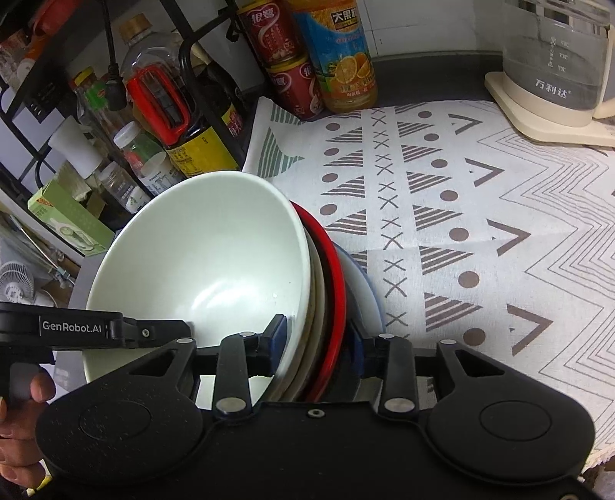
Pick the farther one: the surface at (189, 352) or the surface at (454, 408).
The surface at (189, 352).
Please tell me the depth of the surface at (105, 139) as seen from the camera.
32.5 cm.
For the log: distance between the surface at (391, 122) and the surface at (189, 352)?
34.9 cm.
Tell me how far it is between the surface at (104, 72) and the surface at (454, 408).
59.5 cm.
